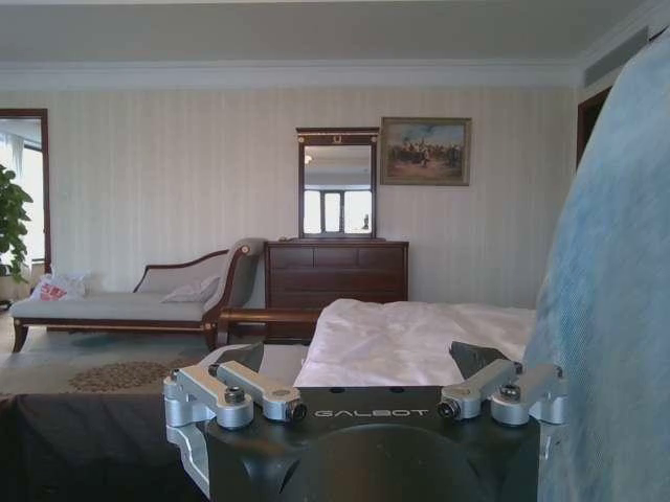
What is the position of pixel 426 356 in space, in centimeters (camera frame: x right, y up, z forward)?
(22.4, -24.9, 102.8)

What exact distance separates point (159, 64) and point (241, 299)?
2.262 metres

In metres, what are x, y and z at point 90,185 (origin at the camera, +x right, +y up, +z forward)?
(-2.284, 0.656, 3.800)

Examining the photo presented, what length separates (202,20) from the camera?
297.8cm

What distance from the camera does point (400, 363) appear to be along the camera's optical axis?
957 mm

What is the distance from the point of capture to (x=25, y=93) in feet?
12.399

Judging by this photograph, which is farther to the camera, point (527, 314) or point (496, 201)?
point (496, 201)

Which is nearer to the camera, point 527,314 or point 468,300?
point 527,314

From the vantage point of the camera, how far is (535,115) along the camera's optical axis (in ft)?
12.008

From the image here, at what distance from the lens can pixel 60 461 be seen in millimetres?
645

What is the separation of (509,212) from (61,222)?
4.129 meters

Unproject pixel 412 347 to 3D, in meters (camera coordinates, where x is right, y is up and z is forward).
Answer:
(0.205, -0.247, 1.114)

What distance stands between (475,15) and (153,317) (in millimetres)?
3208

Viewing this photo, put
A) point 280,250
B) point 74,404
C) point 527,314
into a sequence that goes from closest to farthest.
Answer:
point 74,404
point 527,314
point 280,250

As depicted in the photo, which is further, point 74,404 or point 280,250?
point 280,250

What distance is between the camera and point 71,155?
149.36 inches

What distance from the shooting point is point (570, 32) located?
10.257 ft

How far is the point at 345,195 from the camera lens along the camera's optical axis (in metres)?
3.720

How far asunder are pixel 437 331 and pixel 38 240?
16.775 feet

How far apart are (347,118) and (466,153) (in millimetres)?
1115

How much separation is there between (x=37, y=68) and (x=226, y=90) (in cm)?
176.3

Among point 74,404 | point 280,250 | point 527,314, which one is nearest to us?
point 74,404

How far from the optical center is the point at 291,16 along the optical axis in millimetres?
2927
